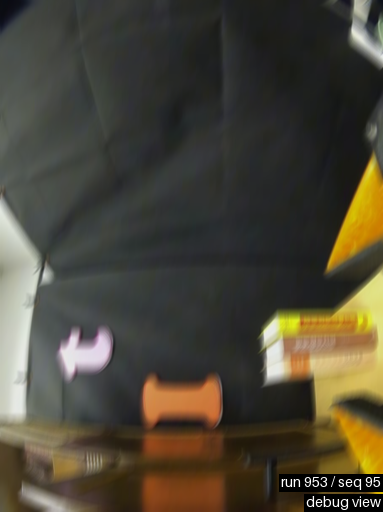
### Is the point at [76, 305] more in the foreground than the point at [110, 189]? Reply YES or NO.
NO.

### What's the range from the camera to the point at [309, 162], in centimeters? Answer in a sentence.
From the lens, the point at [309, 162] is about 77.1 centimetres away.

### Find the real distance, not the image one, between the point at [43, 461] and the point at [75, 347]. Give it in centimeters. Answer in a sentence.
The straight-line distance between the point at [43, 461] and the point at [75, 347] is 56.6 centimetres.

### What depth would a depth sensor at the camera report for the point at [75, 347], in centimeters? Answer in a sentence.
The z-distance from the camera to the point at [75, 347] is 103.3 centimetres.

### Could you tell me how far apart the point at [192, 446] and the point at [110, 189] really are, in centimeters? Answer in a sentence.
Measured point to point, the point at [192, 446] and the point at [110, 189] are 85.6 centimetres apart.

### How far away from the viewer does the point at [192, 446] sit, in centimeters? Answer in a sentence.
From where the picture was taken, the point at [192, 446] is about 45.6 centimetres away.

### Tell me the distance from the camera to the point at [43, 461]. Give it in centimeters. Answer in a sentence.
Measured from the camera, the point at [43, 461] is 49.9 centimetres away.

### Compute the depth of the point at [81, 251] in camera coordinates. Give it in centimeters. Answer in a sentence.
Measured from the camera, the point at [81, 251] is 116.2 centimetres away.

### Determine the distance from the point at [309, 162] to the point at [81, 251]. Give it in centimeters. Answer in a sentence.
A straight line from the point at [309, 162] to the point at [81, 251] would be 110.4 centimetres long.

